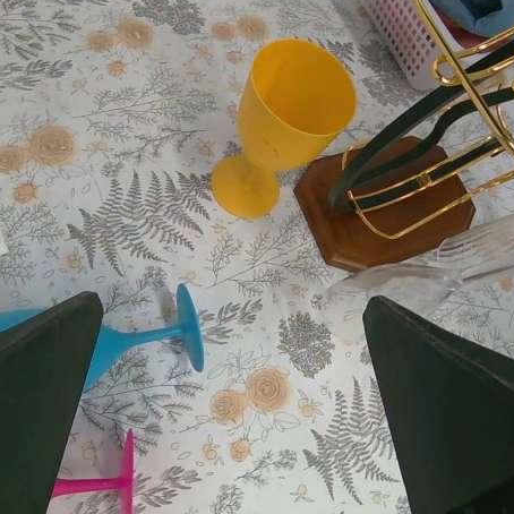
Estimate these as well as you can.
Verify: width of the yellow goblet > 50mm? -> yes
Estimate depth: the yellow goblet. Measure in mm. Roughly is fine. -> 367
